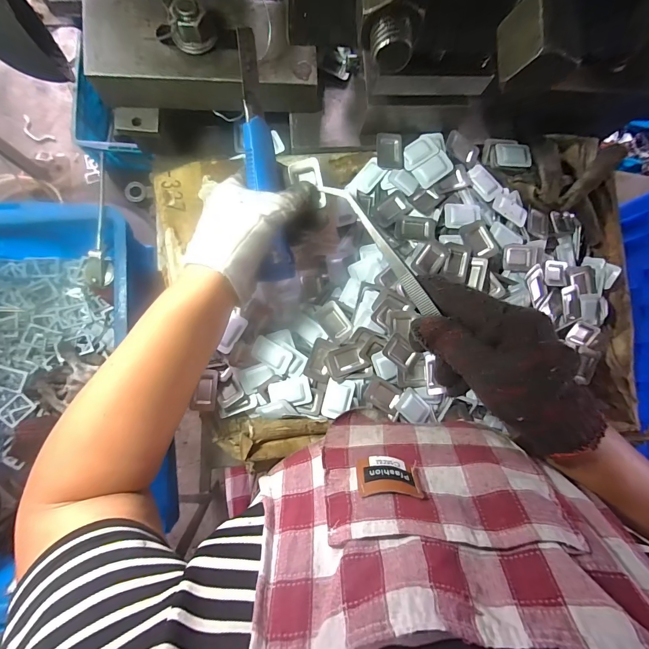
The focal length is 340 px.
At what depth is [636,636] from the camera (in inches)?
6.13

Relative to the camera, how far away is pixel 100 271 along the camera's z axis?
1.422 ft

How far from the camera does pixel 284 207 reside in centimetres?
26.2

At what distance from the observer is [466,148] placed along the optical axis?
0.36m

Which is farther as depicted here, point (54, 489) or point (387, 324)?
point (387, 324)

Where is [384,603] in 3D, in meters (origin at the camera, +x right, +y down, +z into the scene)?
(0.030, 0.139, 0.169)

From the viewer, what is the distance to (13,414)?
0.52m

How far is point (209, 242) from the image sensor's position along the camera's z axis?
255 mm

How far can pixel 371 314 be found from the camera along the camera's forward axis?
0.33 m

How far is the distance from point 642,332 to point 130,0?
712mm

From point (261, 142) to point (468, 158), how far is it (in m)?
0.23

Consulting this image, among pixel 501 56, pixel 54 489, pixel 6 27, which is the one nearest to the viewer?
pixel 501 56

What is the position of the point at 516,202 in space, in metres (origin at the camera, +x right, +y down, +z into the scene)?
(0.203, -0.129, 0.359)

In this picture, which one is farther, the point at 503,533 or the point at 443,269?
the point at 443,269

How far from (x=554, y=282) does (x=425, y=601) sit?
34.3 centimetres

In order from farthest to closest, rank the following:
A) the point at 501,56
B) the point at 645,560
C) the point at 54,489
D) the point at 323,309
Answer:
the point at 323,309 → the point at 54,489 → the point at 645,560 → the point at 501,56

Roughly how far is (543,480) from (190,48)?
1.490 ft

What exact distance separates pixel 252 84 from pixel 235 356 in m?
0.24

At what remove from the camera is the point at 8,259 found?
542mm

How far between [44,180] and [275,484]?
134.8 centimetres

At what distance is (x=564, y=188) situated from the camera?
349mm

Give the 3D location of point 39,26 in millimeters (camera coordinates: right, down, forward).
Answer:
(-367, -384, 436)

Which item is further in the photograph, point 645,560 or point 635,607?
point 645,560
